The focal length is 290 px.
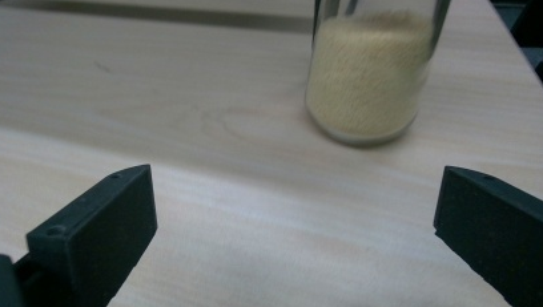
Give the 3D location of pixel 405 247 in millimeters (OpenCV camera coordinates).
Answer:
(74, 52, 160)

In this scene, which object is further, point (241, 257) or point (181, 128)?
point (181, 128)

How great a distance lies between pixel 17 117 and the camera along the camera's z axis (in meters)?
0.254

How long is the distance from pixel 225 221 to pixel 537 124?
25.5 cm

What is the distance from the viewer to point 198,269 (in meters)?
0.153

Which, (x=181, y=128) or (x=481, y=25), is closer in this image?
(x=181, y=128)

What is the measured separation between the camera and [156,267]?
154mm

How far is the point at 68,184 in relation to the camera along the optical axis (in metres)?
0.197

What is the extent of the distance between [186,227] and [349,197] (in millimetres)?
103

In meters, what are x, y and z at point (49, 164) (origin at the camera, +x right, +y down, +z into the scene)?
(-0.166, 0.008, 0.212)

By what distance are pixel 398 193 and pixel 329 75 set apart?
9.1cm

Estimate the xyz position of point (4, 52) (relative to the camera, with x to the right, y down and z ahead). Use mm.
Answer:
(-333, -126, 353)

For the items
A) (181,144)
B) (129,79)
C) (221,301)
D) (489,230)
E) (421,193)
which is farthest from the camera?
(129,79)

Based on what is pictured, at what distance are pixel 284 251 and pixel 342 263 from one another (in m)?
0.032

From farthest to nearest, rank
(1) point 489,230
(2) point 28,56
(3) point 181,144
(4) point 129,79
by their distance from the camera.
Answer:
1. (2) point 28,56
2. (4) point 129,79
3. (3) point 181,144
4. (1) point 489,230

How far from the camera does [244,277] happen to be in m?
0.150

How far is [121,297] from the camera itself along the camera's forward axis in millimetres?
143

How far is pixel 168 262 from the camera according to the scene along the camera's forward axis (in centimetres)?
15.6

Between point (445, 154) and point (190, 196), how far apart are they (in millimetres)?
182

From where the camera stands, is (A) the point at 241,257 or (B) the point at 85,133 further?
(B) the point at 85,133

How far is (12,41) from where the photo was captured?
0.375 meters

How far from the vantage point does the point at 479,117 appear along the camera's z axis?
241mm

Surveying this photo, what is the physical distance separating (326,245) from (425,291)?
5.2 centimetres
